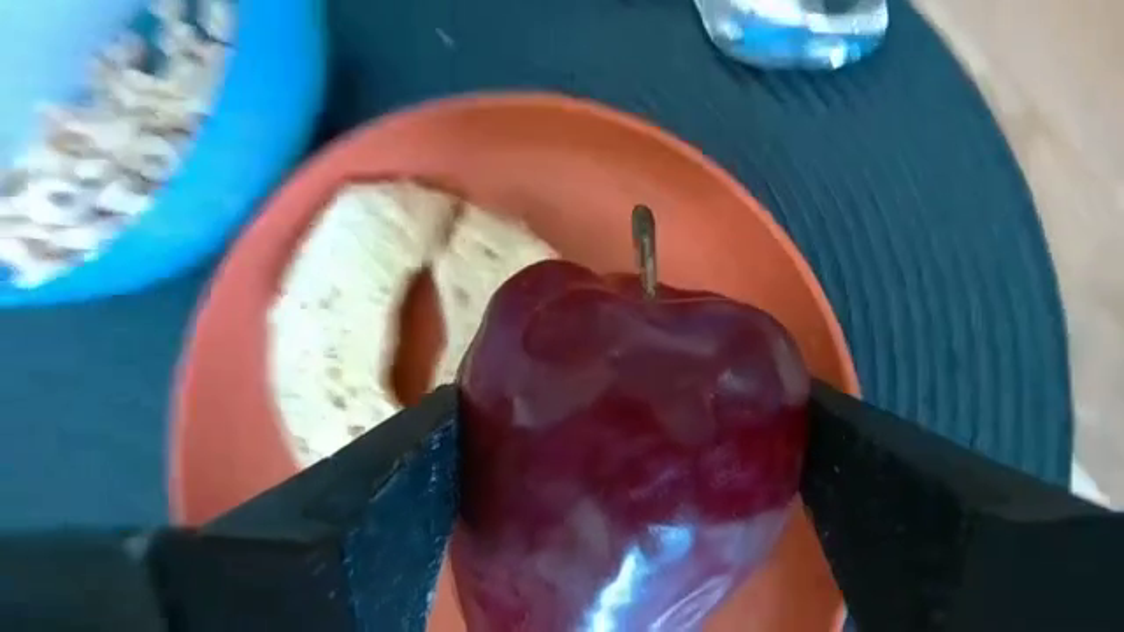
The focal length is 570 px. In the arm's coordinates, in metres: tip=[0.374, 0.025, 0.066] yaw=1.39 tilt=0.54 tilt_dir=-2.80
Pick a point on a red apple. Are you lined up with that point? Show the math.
Red apple: pixel (615, 422)
Going straight down, the gripper lands at: (613, 408)
Gap right in the image ~ 0.006 m
Gap up in the image ~ 0.000 m
Image right, in the arm's axes = (cos(yaw), sin(yaw)) = (cos(1.39), sin(1.39)) = (0.180, 0.984)
Image up, in the arm's axes = (-sin(yaw), cos(yaw)) = (-0.984, 0.180)
Move = gap right * image right + gap up * image up = 0.006 * (0.180, 0.984) + 0.000 * (-0.984, 0.180) = (0.001, 0.006) m
New position = tip + move = (0.374, 0.025) + (0.001, 0.006) = (0.375, 0.031) m
Length of the move = sqrt(0.001**2 + 0.006**2) = 0.006 m
Lined up (within 0.02 m)? 0.006 < 0.02, so yes
